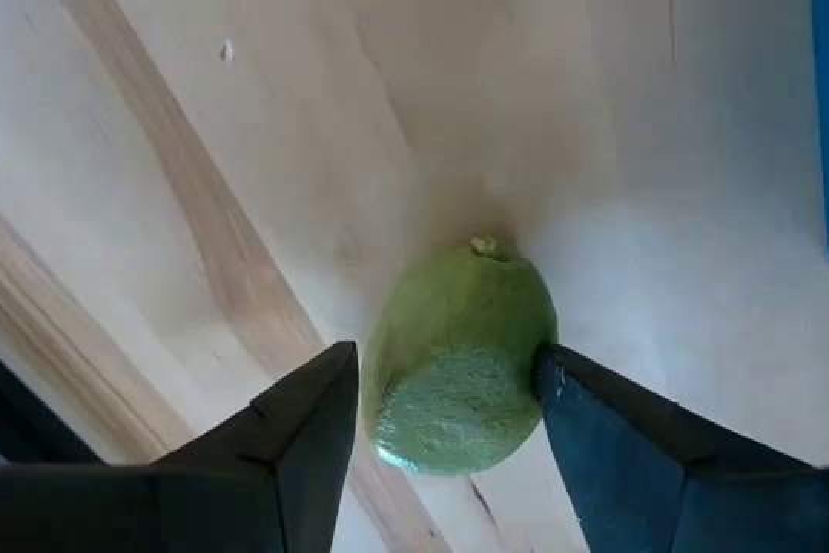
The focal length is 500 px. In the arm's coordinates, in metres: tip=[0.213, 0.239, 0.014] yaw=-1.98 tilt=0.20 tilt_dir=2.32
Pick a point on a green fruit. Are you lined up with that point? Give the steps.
Green fruit: pixel (456, 358)
Going straight down, the gripper lands at: (456, 367)
Gap right in the picture ≈ 0.000 m
Gap up in the picture ≈ 0.008 m
Picture right, in the arm's axes = (cos(yaw), sin(yaw)) = (cos(-1.98), sin(-1.98)) = (-0.398, -0.917)
Picture up, in the arm's axes = (-sin(yaw), cos(yaw)) = (0.917, -0.398)
Move = gap right * picture right + gap up * picture up = 0.000 * (-0.398, -0.917) + 0.008 * (0.917, -0.398) = (0.007, -0.003) m
Goal = tip + move = (0.213, 0.239) + (0.007, -0.003) = (0.220, 0.236) m
Length of the move = sqrt(0.007^2 + (-0.003)^2) = 0.008 m
Lined up (within 0.02 m)? 0.008 < 0.02, so yes
